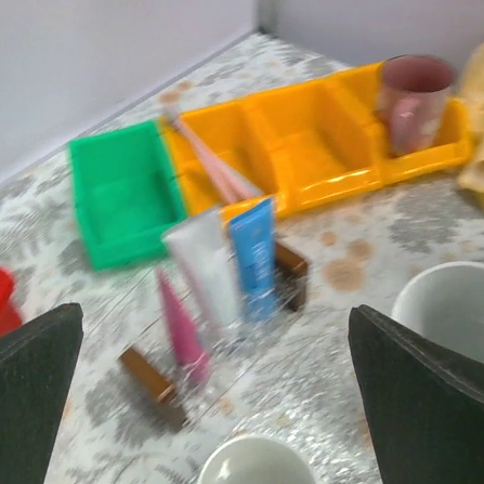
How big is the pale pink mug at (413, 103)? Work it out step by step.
Physical size ≈ 12.3 cm
Endpoints: (407, 153), (419, 55)
Size in the image = √((419 - 407)² + (153 - 55)²) = 99 px
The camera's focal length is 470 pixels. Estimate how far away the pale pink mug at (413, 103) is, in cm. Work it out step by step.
Depth = focal length × physical size / size in the image = 470 × 12.3 / 99 = 58.4 cm
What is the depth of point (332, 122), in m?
0.63
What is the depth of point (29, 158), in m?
0.72
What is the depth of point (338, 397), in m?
0.43
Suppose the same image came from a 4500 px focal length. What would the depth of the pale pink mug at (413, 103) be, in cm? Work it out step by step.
Depth = focal length × physical size / size in the image = 4500 × 12.3 / 99 = 559.1 cm
